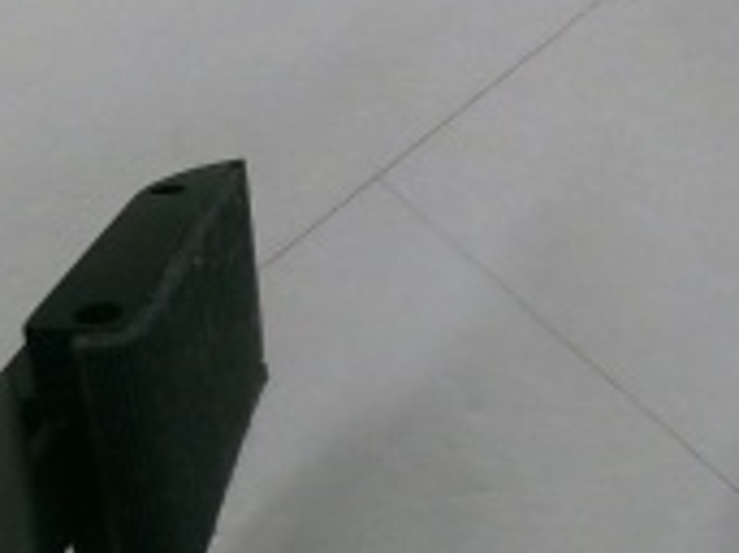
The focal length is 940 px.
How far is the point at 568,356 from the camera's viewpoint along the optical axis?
14.6 centimetres

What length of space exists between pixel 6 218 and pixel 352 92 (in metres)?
0.062

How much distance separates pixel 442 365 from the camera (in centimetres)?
14.5

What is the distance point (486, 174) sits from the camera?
0.163 meters

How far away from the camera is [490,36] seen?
0.178 meters

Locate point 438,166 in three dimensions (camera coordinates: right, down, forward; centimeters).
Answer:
(1.2, -1.9, 16.4)

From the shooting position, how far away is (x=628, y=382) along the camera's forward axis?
143mm

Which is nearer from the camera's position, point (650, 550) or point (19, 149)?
point (650, 550)

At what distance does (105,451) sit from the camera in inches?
3.19

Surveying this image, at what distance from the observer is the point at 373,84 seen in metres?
0.173

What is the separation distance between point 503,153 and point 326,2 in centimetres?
4.7

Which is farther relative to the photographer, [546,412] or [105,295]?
[546,412]

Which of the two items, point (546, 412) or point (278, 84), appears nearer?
point (546, 412)

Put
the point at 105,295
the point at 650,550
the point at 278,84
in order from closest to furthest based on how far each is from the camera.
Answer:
the point at 105,295, the point at 650,550, the point at 278,84

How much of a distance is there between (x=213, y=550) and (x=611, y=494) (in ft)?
0.190

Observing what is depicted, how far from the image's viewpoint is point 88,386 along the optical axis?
0.258ft

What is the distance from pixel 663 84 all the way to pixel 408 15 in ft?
0.163

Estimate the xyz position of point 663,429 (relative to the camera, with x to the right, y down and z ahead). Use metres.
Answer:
(0.045, 0.023, 0.139)

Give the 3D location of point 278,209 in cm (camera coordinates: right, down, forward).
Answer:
(-1.5, -1.1, 16.0)

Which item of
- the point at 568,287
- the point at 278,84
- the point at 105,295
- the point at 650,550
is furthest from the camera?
the point at 278,84

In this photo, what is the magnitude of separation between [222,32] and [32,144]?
4.0 centimetres

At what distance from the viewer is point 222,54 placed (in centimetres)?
17.7
